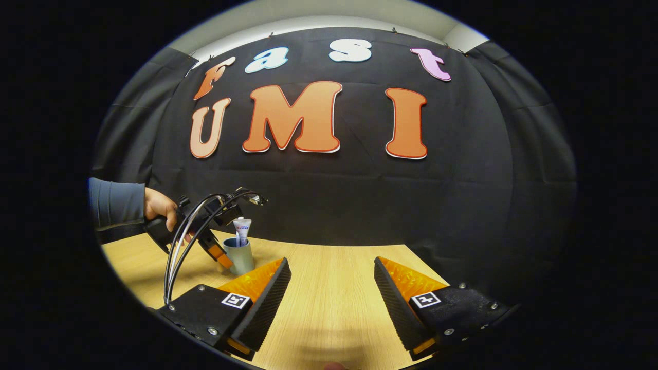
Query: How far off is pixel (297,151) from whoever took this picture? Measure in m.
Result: Close to 0.529 meters.
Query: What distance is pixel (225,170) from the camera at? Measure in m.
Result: 0.570 meters, roughly.
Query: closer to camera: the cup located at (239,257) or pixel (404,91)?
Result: The cup located at (239,257) is nearer.
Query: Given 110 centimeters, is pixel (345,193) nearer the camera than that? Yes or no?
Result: Yes
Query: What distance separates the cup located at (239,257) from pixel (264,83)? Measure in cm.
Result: Looks like 70.4 centimeters.
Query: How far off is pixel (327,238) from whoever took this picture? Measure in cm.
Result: The camera is 59.6 centimeters from pixel (327,238).
